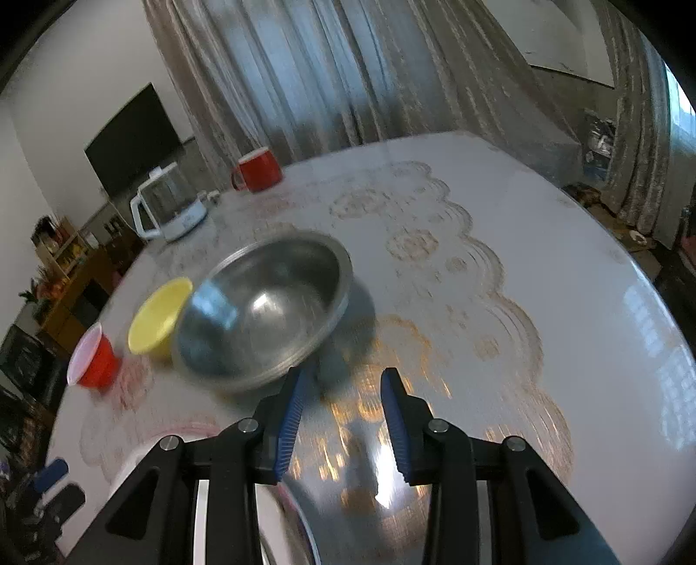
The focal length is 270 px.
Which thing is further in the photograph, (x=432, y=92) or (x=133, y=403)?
(x=432, y=92)

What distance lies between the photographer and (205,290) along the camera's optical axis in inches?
9.87

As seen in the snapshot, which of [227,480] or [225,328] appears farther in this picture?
[225,328]

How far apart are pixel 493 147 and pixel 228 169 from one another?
1.723 metres

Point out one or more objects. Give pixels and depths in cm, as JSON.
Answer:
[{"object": "steel bowl", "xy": [266, 304], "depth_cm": 27.2}, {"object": "white kettle", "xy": [170, 211], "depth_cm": 51.2}, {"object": "red mug", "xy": [258, 171], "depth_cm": 53.1}, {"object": "yellow bowl", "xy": [159, 315], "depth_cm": 30.8}]

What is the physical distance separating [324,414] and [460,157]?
19.37 inches

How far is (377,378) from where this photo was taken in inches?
7.51

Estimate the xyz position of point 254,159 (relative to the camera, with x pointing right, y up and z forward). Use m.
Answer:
(-0.195, 0.321, 0.513)

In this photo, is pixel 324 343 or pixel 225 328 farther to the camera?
pixel 225 328

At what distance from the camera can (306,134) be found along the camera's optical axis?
144.2 centimetres

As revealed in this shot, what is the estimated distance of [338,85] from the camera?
3.935 ft

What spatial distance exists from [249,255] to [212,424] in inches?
6.69

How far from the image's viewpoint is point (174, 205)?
0.510m

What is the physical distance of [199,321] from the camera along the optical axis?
0.235 metres

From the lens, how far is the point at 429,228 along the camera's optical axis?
29.3 centimetres

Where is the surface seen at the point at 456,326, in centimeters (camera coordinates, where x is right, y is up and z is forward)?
(9.1, -1.9, 19.9)

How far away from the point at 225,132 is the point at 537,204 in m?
1.841

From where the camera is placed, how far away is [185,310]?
23.4 centimetres
